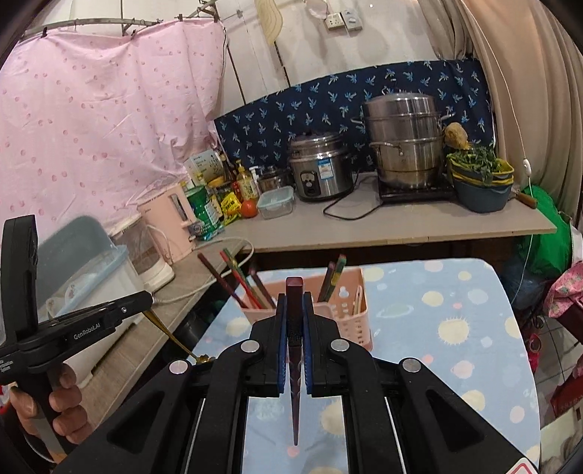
The spot at (x=124, y=119) has a depth from the camera of 66.3cm.
Between the spot at (x=106, y=185) and the spot at (x=292, y=52), the one closer to the camera is the spot at (x=106, y=185).
The camera sees the spot at (x=419, y=142) at a depth of 59.9cm.
Of the pair the spot at (x=333, y=194) and the spot at (x=228, y=196), the one farther out is the spot at (x=228, y=196).
Taking depth into account, the spot at (x=194, y=294) and the spot at (x=292, y=52) are 122.7cm apart.
The estimated distance from the spot at (x=106, y=185) to the spot at (x=124, y=119) is 29.1cm.
The camera's distance to the spot at (x=194, y=294) comes out to 54.6cm.
